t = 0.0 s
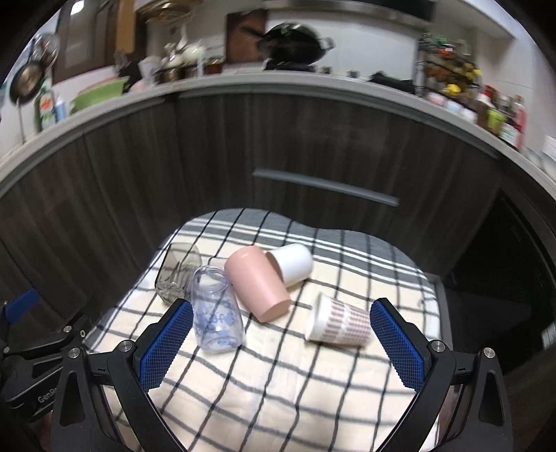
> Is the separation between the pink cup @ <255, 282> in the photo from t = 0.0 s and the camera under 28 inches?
Yes.
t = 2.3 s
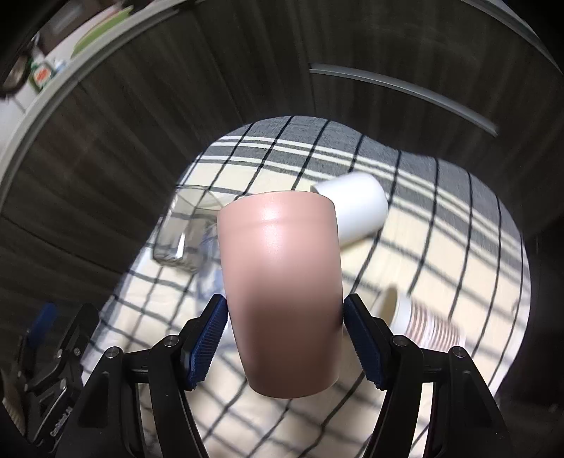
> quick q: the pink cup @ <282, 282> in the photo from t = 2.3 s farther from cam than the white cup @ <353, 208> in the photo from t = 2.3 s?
No.
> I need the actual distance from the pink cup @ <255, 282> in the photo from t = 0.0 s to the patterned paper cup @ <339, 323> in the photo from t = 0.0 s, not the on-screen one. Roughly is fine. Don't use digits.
Five inches.
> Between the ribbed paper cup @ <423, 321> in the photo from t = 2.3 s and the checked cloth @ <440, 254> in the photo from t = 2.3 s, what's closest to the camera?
The ribbed paper cup.
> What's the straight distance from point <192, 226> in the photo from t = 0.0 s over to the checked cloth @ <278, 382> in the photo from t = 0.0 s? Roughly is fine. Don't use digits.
Fifteen inches.
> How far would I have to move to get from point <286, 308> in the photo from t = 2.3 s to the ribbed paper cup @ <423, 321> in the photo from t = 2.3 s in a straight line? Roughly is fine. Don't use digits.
Five inches.
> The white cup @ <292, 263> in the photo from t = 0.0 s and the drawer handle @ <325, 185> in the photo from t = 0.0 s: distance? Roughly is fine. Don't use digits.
Twenty-one inches.
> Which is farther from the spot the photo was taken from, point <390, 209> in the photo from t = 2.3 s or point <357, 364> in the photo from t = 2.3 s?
Point <390, 209> in the photo from t = 2.3 s.
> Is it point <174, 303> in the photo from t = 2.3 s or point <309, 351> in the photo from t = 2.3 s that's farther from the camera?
Point <174, 303> in the photo from t = 2.3 s.
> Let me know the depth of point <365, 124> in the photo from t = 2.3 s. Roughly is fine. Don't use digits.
Twenty-four inches.
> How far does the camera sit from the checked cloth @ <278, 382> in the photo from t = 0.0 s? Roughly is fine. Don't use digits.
Ten inches.
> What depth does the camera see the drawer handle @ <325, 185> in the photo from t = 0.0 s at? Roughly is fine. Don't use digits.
Thirty-one inches.
